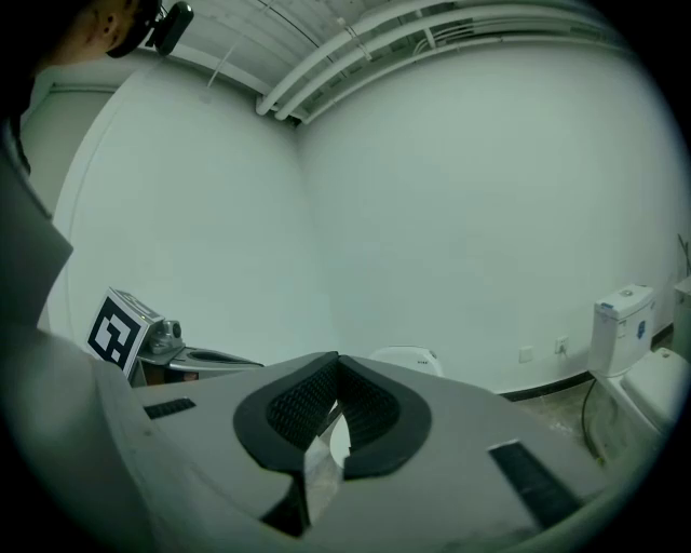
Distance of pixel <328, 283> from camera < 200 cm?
yes

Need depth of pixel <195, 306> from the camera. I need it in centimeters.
54.9 cm

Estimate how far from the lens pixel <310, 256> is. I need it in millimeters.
1151 mm

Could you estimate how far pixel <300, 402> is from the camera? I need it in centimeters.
6.6 cm

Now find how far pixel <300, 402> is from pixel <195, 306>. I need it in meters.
0.783 m

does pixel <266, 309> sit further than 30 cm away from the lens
yes

